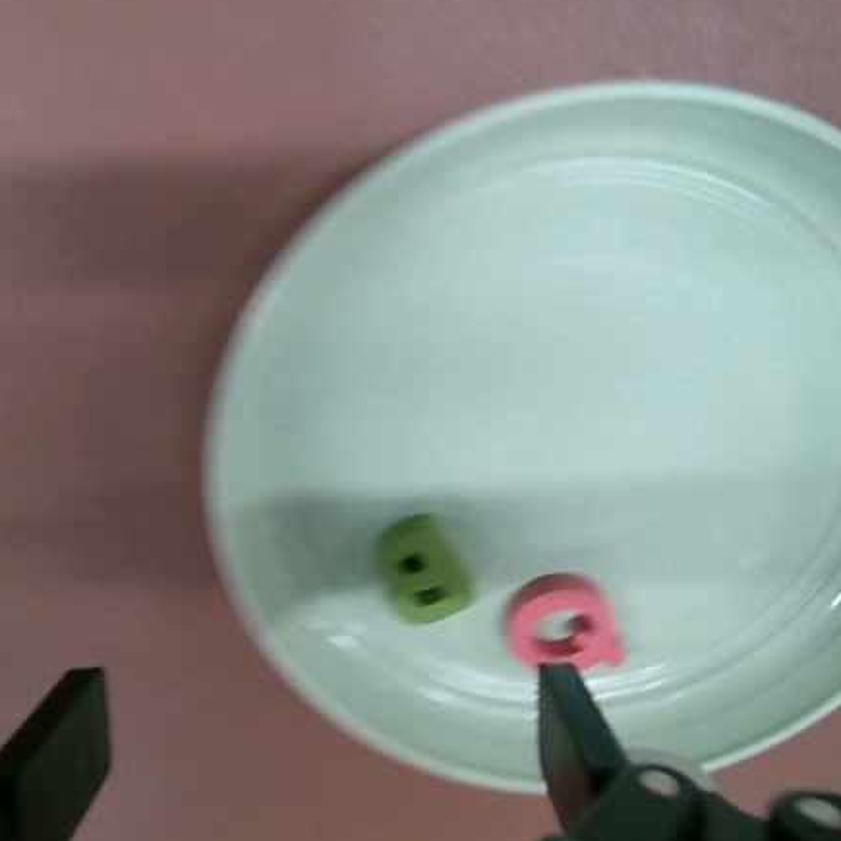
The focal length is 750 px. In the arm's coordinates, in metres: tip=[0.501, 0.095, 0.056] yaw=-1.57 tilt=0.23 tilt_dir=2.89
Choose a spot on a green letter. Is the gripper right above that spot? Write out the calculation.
Green letter: at (424, 567)
Going straight down, the gripper lands at: (344, 545)
Offset right in the picture ≈ 0.023 m
Offset up in the picture ≈ -0.005 m
Picture right, in the arm's axes = (cos(yaw), sin(yaw)) = (cos(-1.57), sin(-1.57)) = (0.001, -1.000)
Picture up, in the arm's axes = (-sin(yaw), cos(yaw)) = (1.000, 0.001)
Move = offset right * picture right + offset up * picture up = 0.023 * (0.001, -1.000) + (-0.005) * (1.000, 0.001) = (-0.005, -0.023) m
Target = tip + move = (0.501, 0.095) + (-0.005, -0.023) = (0.496, 0.072) m
Distance to move = sqrt((-0.005)^2 + (-0.023)^2) = 0.024 m
Lined up (within 0.02 m)? 0.024 >= 0.02, so no
